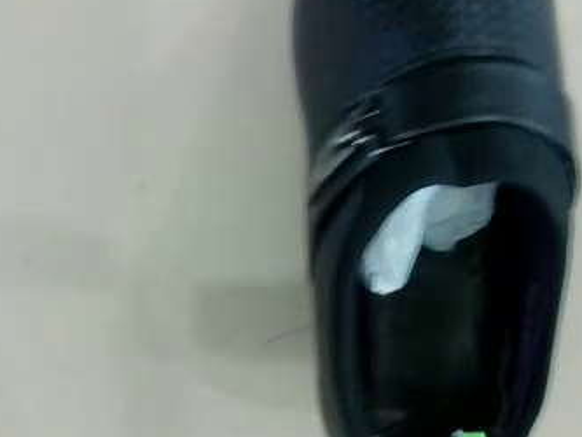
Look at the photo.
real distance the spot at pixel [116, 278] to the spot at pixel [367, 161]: 135 millimeters
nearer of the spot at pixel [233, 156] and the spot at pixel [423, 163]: The spot at pixel [423, 163]
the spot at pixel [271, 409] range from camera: 267 millimeters
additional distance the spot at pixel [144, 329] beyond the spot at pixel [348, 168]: 87 millimeters
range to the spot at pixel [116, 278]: 258 millimeters
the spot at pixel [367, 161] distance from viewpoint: 169 millimeters
